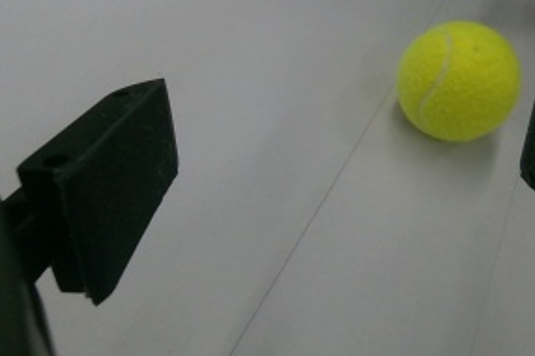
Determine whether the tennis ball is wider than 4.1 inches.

no

